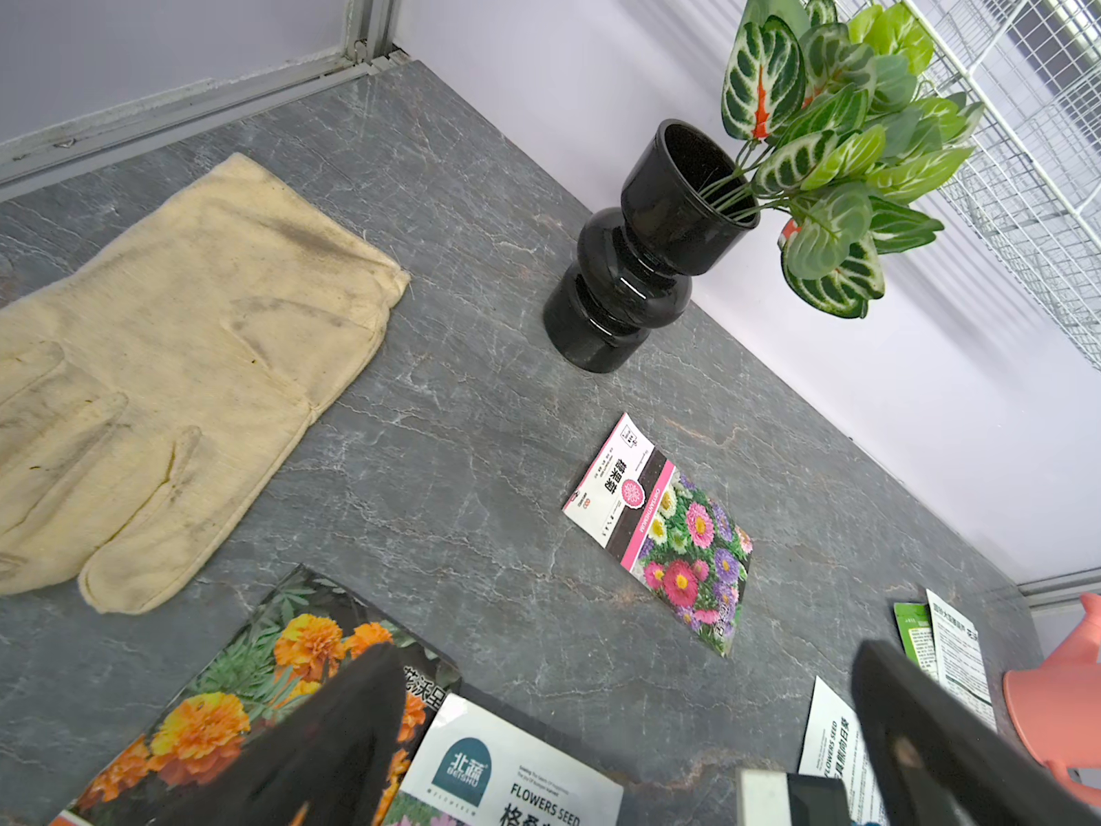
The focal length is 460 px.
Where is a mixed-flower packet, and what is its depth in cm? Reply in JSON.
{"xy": [637, 506], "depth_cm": 38.5}
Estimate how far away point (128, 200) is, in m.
0.277
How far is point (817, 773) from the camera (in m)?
0.363
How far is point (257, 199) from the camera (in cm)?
30.6
